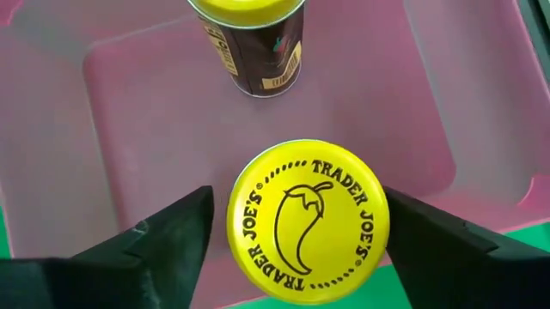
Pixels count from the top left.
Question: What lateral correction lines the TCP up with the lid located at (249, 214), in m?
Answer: Roughly 0.017 m to the left.

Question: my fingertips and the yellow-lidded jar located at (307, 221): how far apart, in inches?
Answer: It's 1.1 in.

